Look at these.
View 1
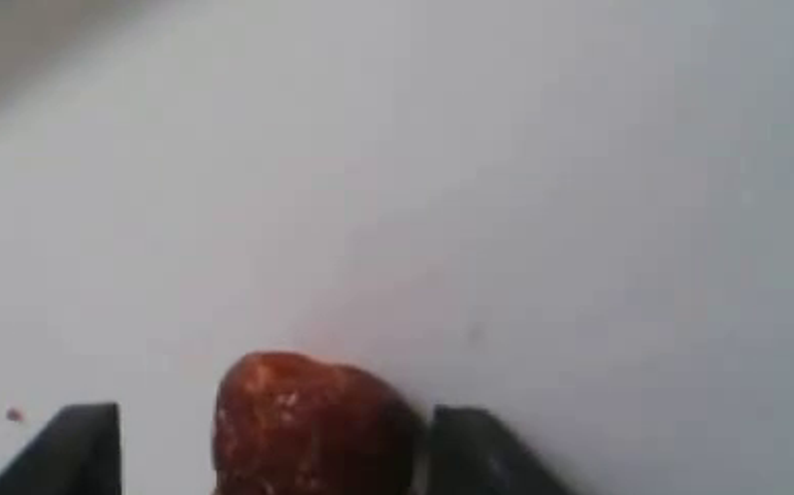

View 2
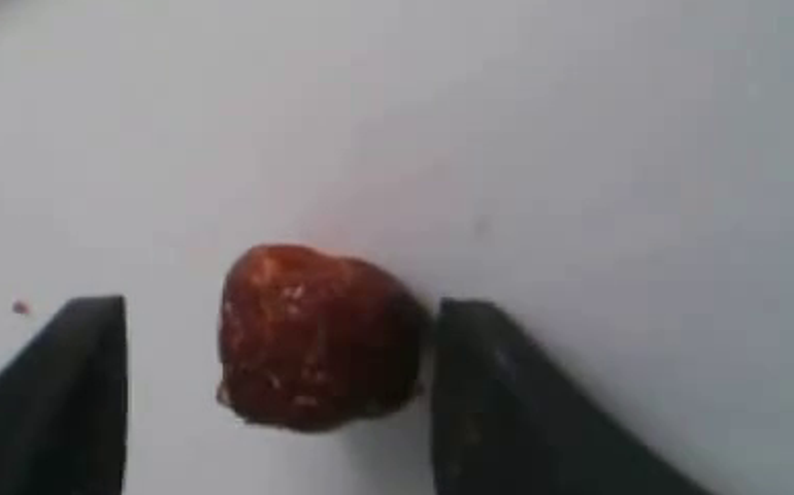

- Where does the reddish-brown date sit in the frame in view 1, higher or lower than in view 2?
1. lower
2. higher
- 1. lower
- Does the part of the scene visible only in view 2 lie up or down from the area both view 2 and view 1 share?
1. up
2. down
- 2. down
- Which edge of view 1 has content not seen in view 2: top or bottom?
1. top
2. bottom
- 1. top
